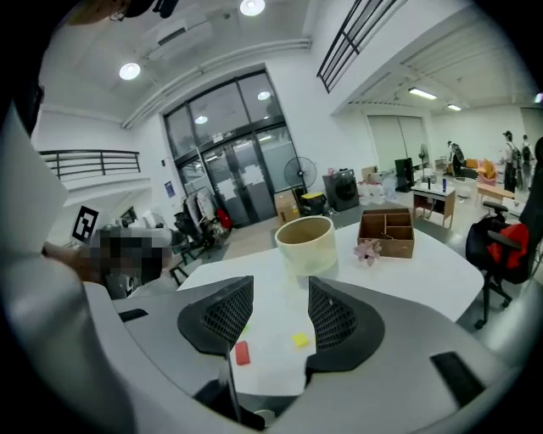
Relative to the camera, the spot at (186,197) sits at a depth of 3.28 m.
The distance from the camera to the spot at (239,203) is 3.69 m.
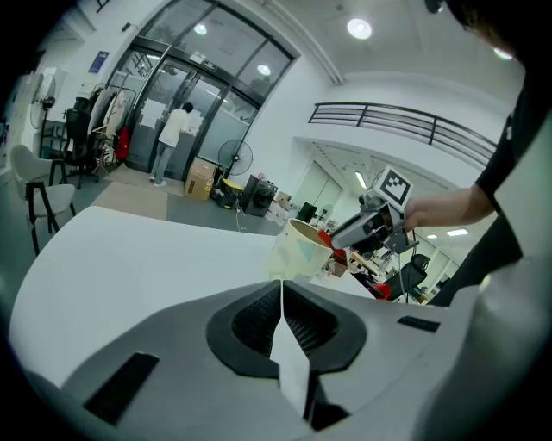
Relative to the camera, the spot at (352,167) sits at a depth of 3.62 m.
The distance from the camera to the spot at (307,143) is 3.85 m.
